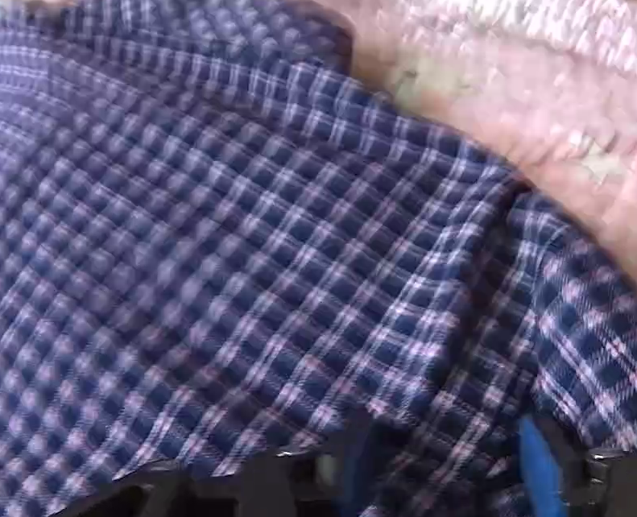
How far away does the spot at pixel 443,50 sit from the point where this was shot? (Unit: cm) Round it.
25 cm
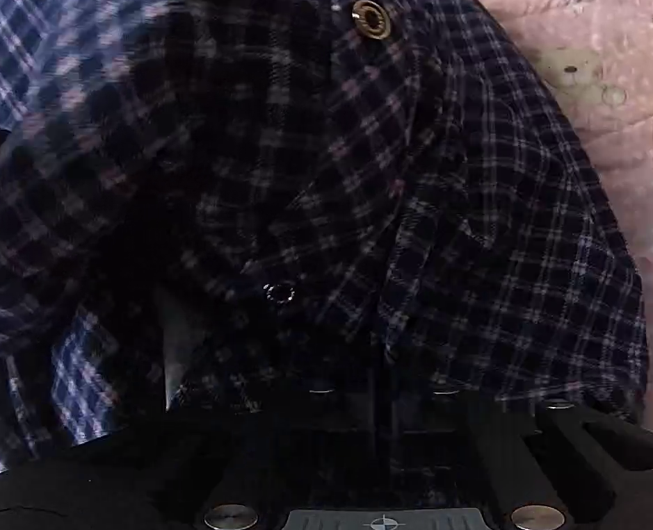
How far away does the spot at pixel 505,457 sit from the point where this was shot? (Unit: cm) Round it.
7 cm
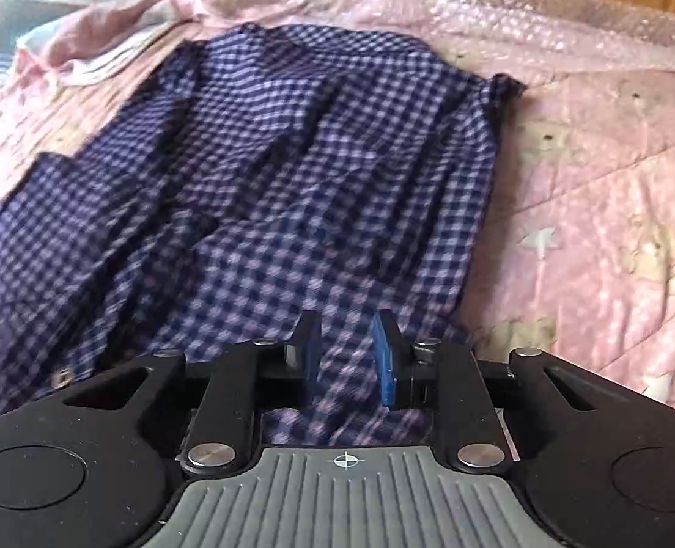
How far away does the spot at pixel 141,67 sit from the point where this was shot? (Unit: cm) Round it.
47 cm
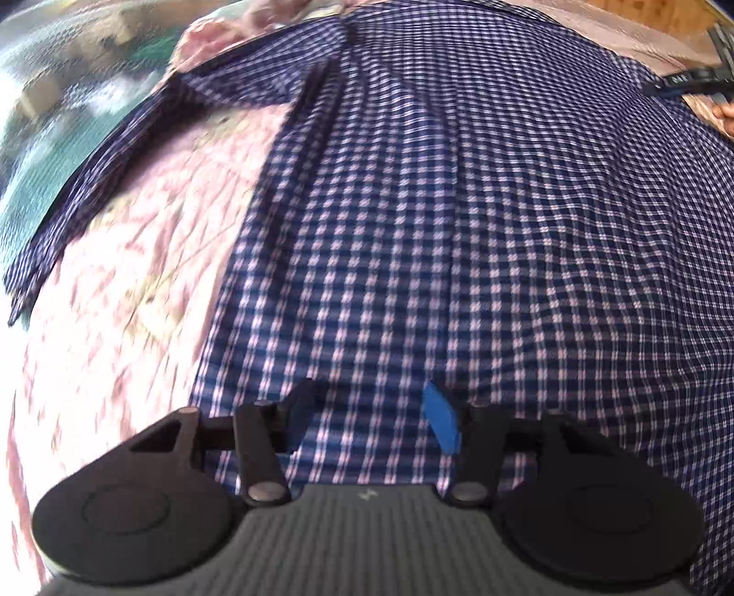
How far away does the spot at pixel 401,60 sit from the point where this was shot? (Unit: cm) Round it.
27 cm
